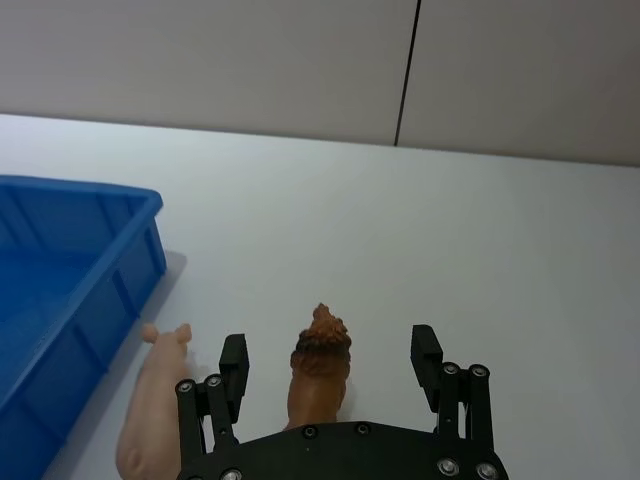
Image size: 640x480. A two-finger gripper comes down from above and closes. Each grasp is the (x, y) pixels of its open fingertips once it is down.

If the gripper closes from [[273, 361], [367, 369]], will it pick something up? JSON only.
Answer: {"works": true}

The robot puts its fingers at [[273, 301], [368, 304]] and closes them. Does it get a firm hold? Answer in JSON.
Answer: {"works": false, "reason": "misses"}

